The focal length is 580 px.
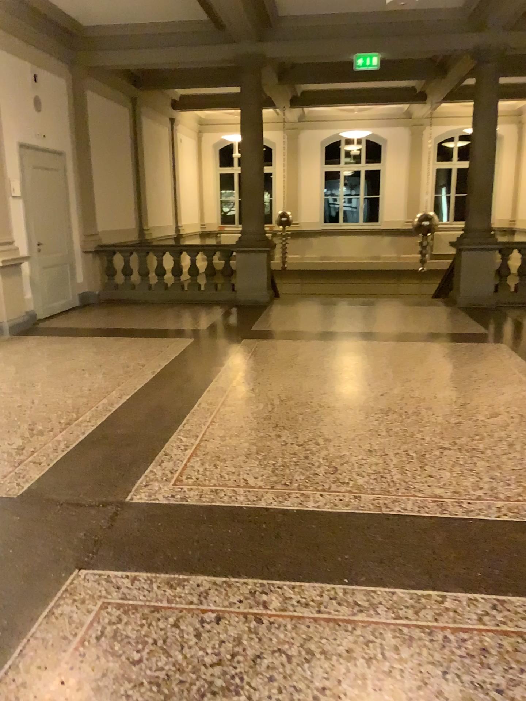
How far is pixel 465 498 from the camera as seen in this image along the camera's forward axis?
278 cm

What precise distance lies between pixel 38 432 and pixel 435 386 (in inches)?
112

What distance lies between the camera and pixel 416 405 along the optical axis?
4.08 m

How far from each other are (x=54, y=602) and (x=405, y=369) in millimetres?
3359

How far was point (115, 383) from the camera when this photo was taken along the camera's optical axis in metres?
4.64

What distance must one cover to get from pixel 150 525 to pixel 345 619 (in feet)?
3.23

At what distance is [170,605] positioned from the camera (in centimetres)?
208

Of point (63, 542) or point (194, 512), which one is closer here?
point (63, 542)

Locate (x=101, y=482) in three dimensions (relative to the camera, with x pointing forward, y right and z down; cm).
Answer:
(304, -83, 72)

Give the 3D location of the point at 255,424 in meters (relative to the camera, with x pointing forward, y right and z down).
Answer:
(3.81, -0.05, 0.53)

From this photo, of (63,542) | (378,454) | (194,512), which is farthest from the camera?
(378,454)

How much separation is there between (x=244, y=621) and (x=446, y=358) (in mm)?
3508

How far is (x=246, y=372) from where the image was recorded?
15.8 ft

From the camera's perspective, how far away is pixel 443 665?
5.89ft

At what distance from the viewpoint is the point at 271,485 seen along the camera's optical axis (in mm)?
2992

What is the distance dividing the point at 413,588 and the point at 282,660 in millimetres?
592

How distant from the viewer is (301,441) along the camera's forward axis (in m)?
3.55

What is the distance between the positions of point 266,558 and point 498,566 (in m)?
0.90

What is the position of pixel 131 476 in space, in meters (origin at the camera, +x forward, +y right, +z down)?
(3.10, -0.69, 0.71)

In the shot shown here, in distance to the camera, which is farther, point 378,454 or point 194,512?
point 378,454

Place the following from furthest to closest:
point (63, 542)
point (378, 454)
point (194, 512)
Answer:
point (378, 454) → point (194, 512) → point (63, 542)

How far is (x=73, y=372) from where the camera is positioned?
194 inches
